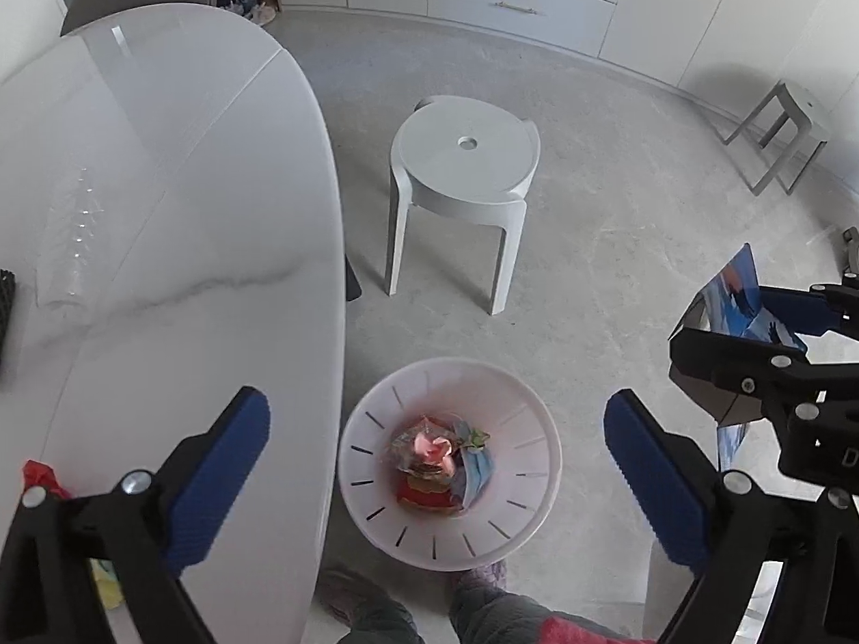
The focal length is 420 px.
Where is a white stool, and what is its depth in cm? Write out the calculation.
Position in the image: (463, 165)
Edges: (390, 188), (525, 215)
Apparent span = √((525 − 390)² + (215 − 188)²) = 138 px
Real span ≈ 24.7 cm
Distance = focal length × real span ÷ apparent span = 420 × 24.7 ÷ 138 = 75.2 cm
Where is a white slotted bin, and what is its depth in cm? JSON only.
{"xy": [367, 494], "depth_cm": 47.8}
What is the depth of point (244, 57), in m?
0.395
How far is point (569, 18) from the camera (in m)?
1.450
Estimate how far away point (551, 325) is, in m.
1.067
